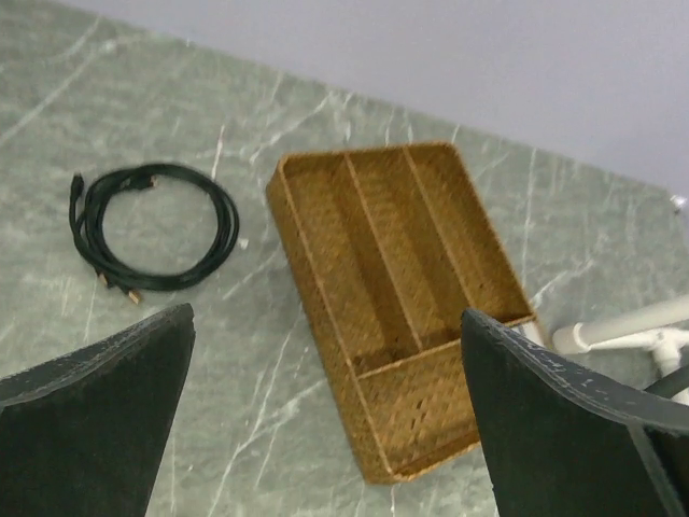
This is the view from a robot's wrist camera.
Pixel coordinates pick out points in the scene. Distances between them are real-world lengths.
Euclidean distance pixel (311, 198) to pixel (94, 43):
0.316 metres
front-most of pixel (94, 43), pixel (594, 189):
Pixel (94, 43)
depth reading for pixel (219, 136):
0.560 metres
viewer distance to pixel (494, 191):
0.699 metres
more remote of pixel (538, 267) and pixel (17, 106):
Pixel (538, 267)
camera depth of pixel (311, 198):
0.570 metres
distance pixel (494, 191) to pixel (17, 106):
0.612 metres
